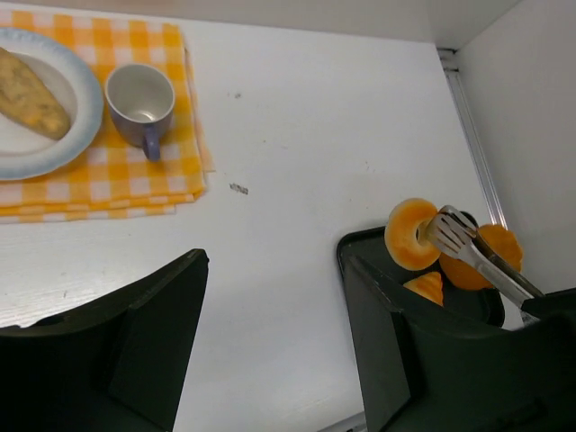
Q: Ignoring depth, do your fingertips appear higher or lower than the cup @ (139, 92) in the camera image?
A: In the camera image, the fingertips appear lower than the cup @ (139, 92).
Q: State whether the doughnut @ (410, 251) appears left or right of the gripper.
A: To grasp the doughnut @ (410, 251), the jaws have to slide right.
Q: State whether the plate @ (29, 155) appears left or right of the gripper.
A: To grasp the plate @ (29, 155), the jaws have to slide left.
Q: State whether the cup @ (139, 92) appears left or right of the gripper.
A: To grasp the cup @ (139, 92), the jaws have to slide left.
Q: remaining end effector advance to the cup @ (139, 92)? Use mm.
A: The fingertips would come level with the cup @ (139, 92) after a forward move of 352 millimetres.
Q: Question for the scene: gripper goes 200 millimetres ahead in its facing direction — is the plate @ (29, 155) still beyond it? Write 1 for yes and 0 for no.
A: 1
